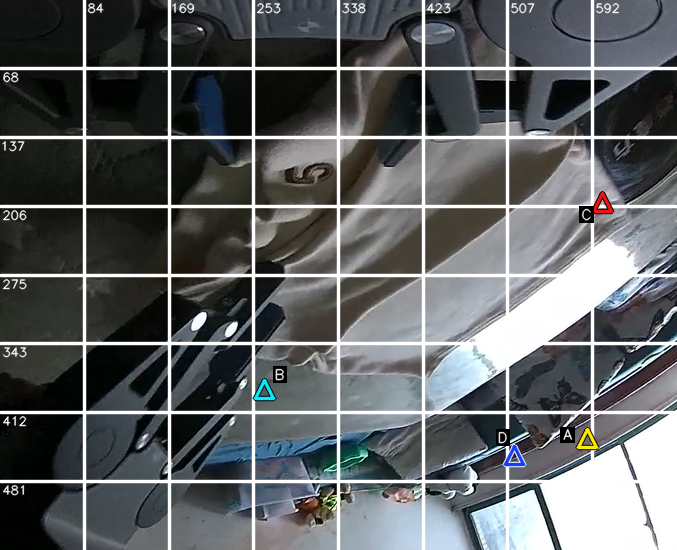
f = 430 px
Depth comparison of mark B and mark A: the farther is mark A.
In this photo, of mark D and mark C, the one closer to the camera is mark C.
